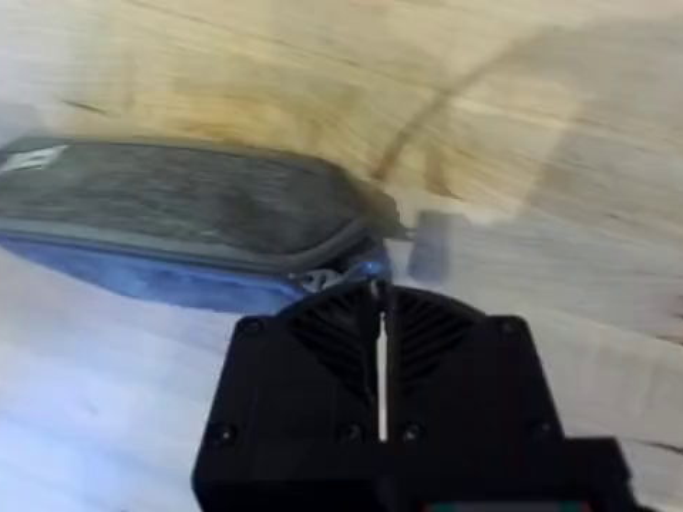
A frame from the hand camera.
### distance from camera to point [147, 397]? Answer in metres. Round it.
0.37 metres

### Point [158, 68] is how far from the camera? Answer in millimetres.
311 millimetres

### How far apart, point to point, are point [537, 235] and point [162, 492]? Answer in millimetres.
322 millimetres

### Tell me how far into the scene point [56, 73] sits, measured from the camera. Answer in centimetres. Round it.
33 centimetres

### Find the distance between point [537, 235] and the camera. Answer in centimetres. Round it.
27 centimetres

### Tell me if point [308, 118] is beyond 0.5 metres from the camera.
Nope

